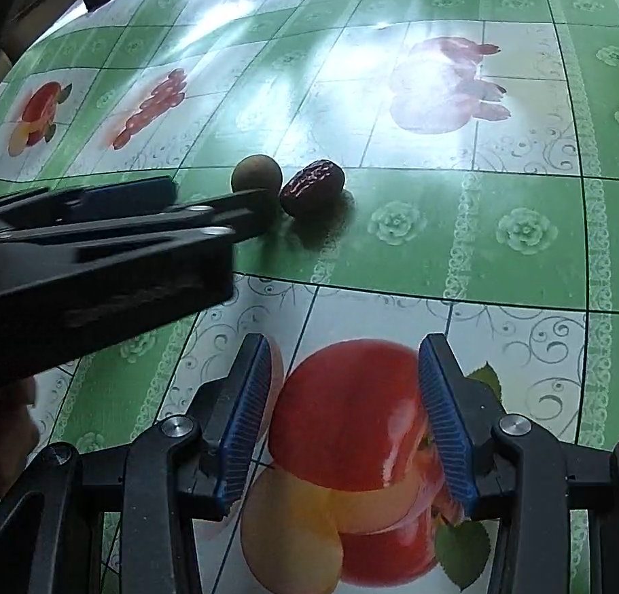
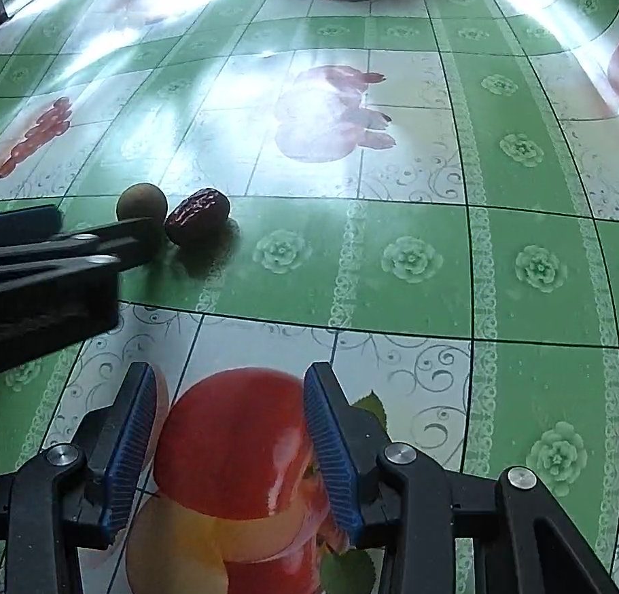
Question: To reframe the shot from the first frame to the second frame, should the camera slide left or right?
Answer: right

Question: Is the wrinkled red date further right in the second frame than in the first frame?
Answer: no

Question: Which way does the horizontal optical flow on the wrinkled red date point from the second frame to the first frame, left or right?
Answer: right

